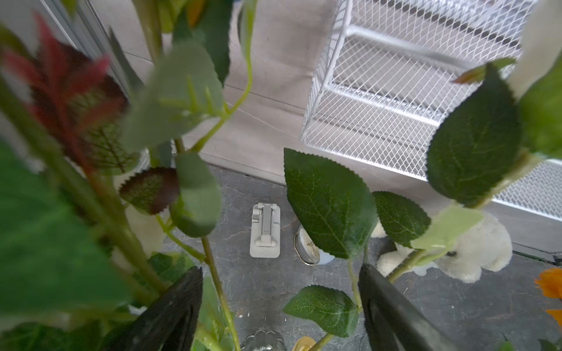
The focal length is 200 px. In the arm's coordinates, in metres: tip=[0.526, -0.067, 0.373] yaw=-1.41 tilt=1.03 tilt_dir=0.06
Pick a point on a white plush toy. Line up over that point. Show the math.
White plush toy: at (481, 250)
Where the gripper would land: (250, 292)
Error right in the image ≈ 0.333 m
Error up in the image ≈ 0.048 m
Image right, in the arm's axes = (cos(yaw), sin(yaw)) = (cos(-1.41), sin(-1.41)) = (0.160, -0.987)
Image up, in the arm's axes = (-sin(yaw), cos(yaw)) = (0.987, 0.160)
Move = error right × image right + error up × image up = 0.333 × (0.160, -0.987) + 0.048 × (0.987, 0.160) = (0.101, -0.321) m
Target = tip + move = (0.526, -0.067) + (0.101, -0.321) = (0.627, -0.388) m
Distance to move = √(0.101² + (-0.321)²) = 0.337 m
Lined up before moving (within 0.02 m)? 0.337 ≥ 0.02, so no
